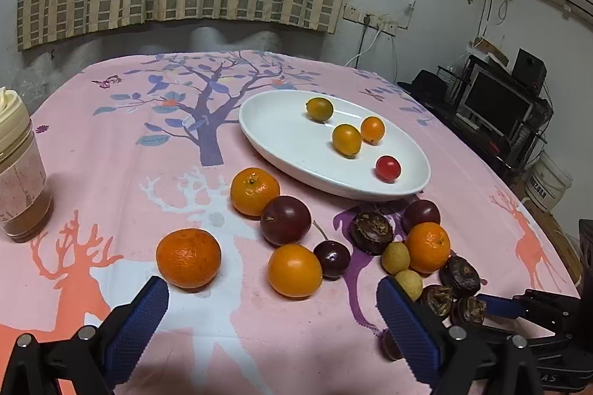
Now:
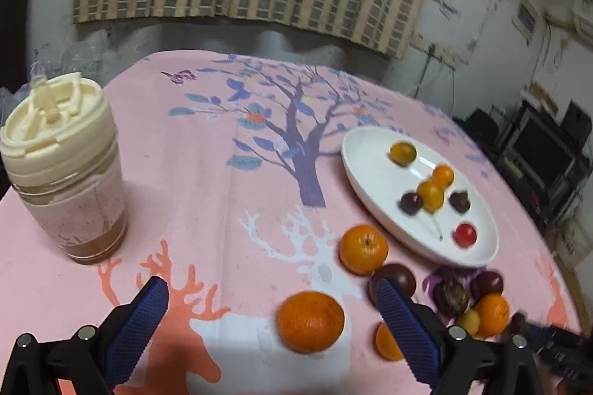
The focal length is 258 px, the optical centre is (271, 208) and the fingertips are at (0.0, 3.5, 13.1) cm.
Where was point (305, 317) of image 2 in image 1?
[172, 249]
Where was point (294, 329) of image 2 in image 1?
[166, 262]
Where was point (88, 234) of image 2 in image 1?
[16, 208]
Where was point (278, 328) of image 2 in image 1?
[159, 266]
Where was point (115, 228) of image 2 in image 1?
[39, 204]
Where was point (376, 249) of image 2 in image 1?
[262, 187]
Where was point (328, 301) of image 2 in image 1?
[196, 232]
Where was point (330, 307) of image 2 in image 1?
[196, 237]
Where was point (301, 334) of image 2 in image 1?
[170, 264]
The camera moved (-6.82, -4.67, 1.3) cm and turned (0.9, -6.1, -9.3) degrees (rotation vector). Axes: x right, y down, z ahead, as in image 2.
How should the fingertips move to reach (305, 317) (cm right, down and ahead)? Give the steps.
In image 1: (172, 249)
Lens distortion: too large to triangulate
Depth ≈ 14.2 cm
Right of the camera ≈ 2.0 cm
Down from the camera ≈ 6.5 cm
Offset = (right, down, depth) − fingertips = (2.0, 6.5, 14.2) − (0.0, 3.5, 13.1) = (2.0, 3.0, 1.1) cm
Between the fingers? no
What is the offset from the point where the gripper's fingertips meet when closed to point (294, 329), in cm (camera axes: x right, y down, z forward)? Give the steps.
In image 1: (166, 262)
Lens distortion: too large to triangulate
Depth ≈ 14.0 cm
Right of the camera ≈ 1.4 cm
Down from the camera ≈ 7.2 cm
Offset = (right, down, depth) − fingertips = (1.4, 7.2, 14.0) − (0.0, 3.5, 13.1) = (1.4, 3.7, 0.9) cm
Between the fingers? no
